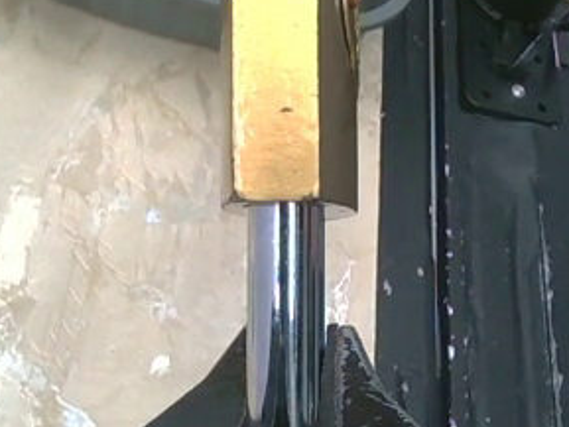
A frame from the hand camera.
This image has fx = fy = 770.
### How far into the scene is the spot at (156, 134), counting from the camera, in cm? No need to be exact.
42

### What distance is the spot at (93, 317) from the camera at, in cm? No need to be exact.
37

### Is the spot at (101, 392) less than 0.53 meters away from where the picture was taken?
yes

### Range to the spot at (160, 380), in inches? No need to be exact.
14

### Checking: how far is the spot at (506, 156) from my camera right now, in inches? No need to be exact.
19

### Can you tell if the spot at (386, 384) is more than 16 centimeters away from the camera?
yes

